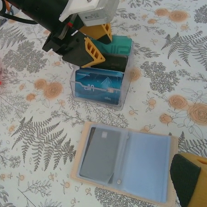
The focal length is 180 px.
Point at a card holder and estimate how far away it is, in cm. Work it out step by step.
Position in the image: (149, 159)
Opposite edges: (122, 193), (132, 130)
Size in pixels = √((132 - 122)² + (193 - 130)²) = 64 px
True size ≈ 10.0 cm
Depth = focal length × true size / size in pixels = 180 × 10.0 / 64 = 28.1 cm
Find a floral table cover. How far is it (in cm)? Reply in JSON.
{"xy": [190, 70], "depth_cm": 34.1}
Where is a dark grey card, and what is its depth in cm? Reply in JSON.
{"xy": [100, 153], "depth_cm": 30.2}
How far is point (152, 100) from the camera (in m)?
0.332
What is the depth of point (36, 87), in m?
0.427
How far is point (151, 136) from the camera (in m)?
0.294
